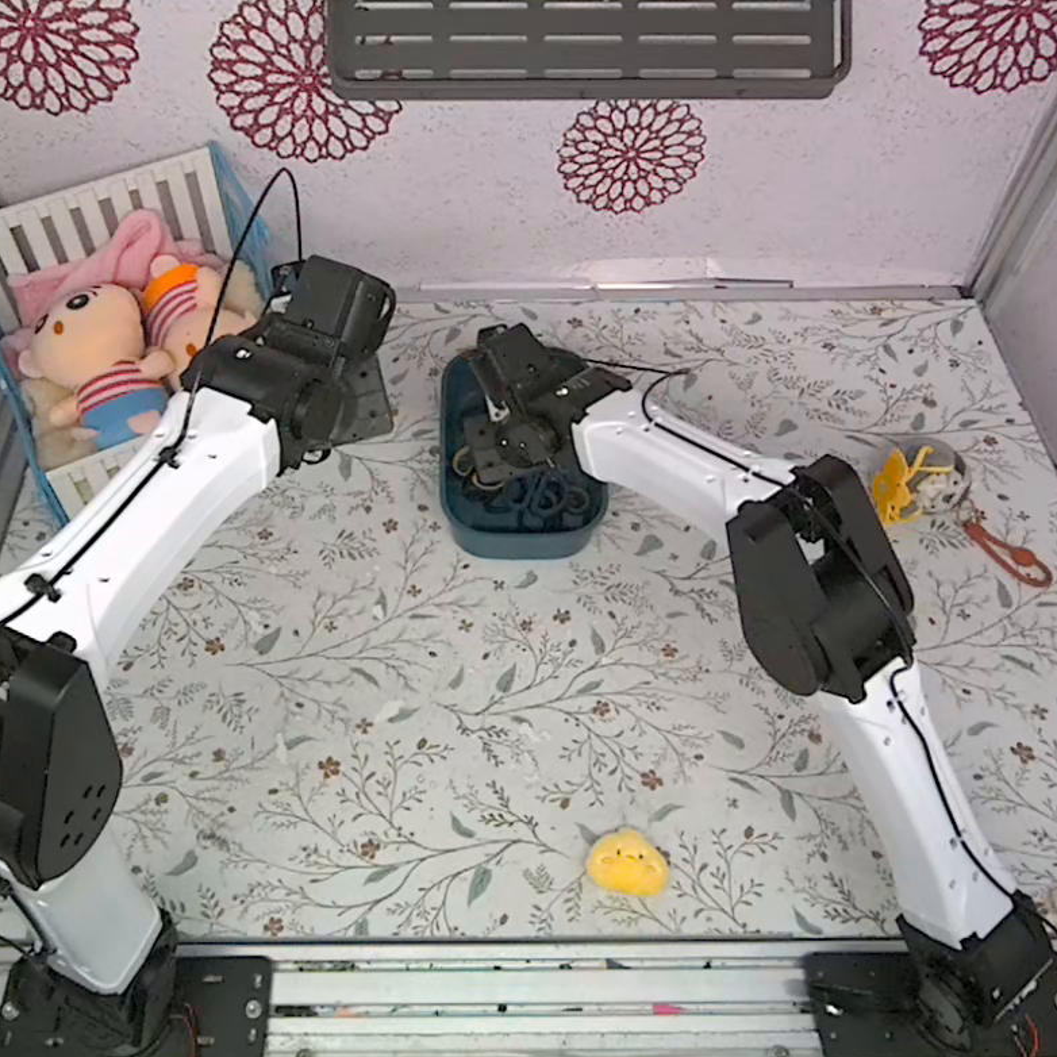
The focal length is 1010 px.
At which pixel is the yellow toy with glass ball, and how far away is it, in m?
(917, 480), 0.989 m
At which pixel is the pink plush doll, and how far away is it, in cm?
(77, 327), 98.5 cm
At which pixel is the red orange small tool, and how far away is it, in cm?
(1011, 557), 100.8 cm
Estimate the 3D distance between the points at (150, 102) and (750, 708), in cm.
86.1
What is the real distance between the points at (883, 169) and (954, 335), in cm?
21.9
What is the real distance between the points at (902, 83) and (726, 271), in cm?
29.8
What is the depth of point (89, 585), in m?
0.484
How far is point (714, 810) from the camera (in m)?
0.853
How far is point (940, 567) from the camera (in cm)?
100.5
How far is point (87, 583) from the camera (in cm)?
48.4
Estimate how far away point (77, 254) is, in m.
1.096
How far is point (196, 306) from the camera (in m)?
1.040
